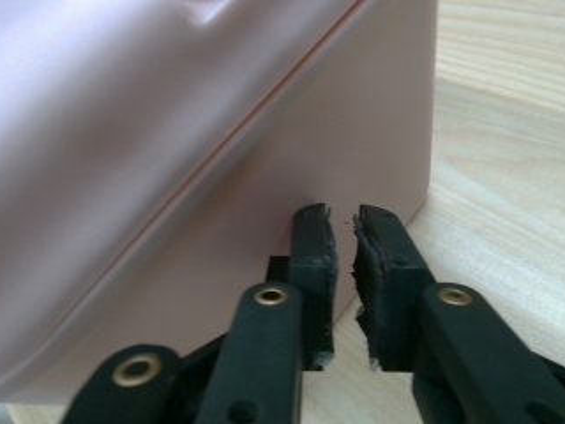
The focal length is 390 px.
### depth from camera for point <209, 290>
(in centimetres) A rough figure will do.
9 cm.

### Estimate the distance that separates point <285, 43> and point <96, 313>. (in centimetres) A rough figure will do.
6 cm.

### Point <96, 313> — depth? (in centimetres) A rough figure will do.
7 cm.

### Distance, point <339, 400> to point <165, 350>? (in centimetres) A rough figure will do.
12 cm.

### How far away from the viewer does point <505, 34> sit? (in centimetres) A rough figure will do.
23 cm.

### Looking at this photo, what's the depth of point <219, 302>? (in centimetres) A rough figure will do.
9 cm.

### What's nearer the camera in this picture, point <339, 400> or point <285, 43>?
Point <285, 43>.

